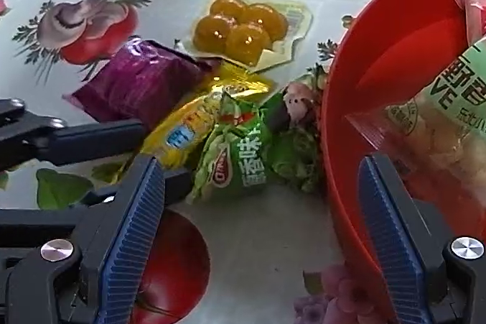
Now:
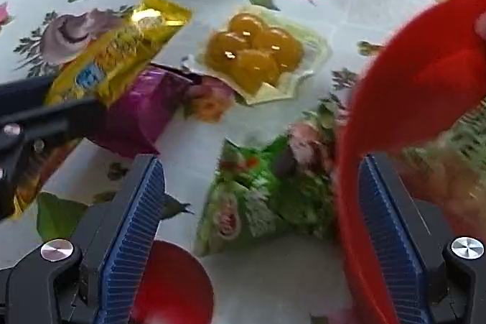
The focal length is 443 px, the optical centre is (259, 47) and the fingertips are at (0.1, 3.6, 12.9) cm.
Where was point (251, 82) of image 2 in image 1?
[247, 52]
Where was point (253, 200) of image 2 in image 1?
[246, 150]
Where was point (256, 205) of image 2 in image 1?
[249, 155]
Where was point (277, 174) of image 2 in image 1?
[271, 128]
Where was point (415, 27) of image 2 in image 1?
out of view
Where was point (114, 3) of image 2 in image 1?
out of view
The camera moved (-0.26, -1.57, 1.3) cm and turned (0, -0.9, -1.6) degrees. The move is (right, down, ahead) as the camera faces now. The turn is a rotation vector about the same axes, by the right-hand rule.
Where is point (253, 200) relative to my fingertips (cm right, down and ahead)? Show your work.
Match in image 1: (246, 150)
Lens distortion: too large to triangulate
Estimated depth ~ 18.0 cm
Right of the camera ~ -0.2 cm
Down from the camera ~ 6.5 cm
Offset = (right, down, depth) - fingertips = (-0.2, 6.5, 18.0) - (0.1, 3.6, 12.9) = (-0.3, 2.9, 5.1) cm
Between the fingers? no
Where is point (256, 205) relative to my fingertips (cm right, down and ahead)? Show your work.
Match in image 1: (249, 155)
Lens distortion: too large to triangulate
Estimated depth ~ 18.2 cm
Right of the camera ~ -0.1 cm
Down from the camera ~ 6.8 cm
Offset = (right, down, depth) - fingertips = (-0.1, 6.8, 18.2) - (0.1, 3.6, 12.9) = (-0.2, 3.2, 5.3) cm
Between the fingers? no
